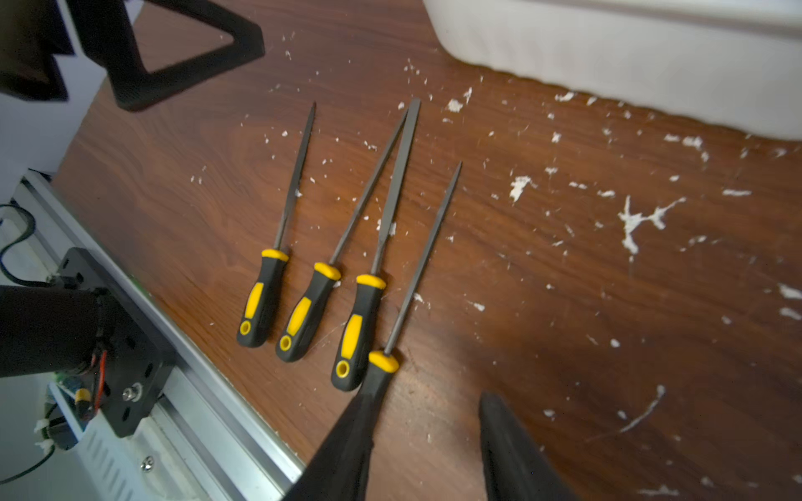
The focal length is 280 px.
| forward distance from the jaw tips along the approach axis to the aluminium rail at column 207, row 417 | 7.2 cm. |
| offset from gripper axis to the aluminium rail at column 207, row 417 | 15.3 cm left and 10.8 cm down. |
